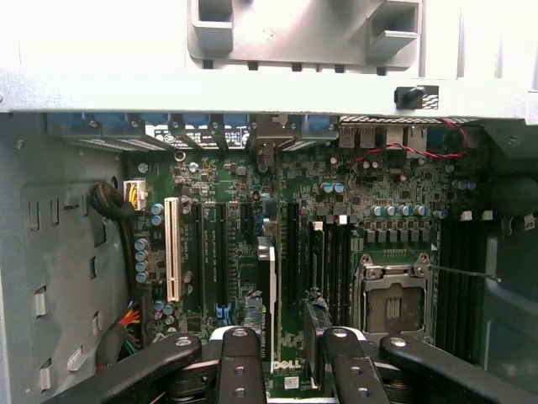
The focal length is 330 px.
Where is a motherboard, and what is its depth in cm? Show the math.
Pixel: (245, 231)
Opposite edges: (139, 286), (440, 246)
Size in the image = sqrt((440 - 139)**2 + (286 - 246)**2) = 304 px
Real size ~ 27.3 cm
Distance from the camera = focal length * real size / size in the image = 330 * 27.3 / 304 = 29.6 cm
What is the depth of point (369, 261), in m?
0.301
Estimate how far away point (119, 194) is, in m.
0.246
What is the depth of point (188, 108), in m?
0.131
